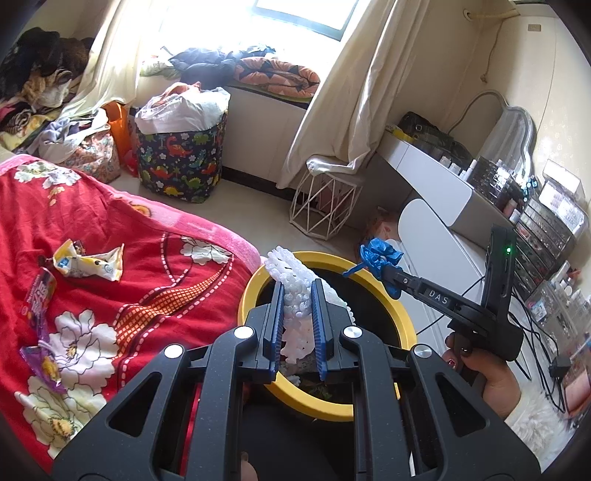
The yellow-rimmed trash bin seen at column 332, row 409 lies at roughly 0.18 m from the camera.
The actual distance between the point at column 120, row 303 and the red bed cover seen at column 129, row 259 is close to 0.08 m.
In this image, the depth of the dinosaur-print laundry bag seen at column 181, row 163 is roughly 1.01 m.
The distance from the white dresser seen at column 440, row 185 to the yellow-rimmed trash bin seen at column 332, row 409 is 0.72 m.
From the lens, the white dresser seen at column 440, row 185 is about 0.63 m away.
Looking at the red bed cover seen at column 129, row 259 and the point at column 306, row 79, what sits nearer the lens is the red bed cover seen at column 129, row 259.
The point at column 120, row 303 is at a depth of 0.19 m.
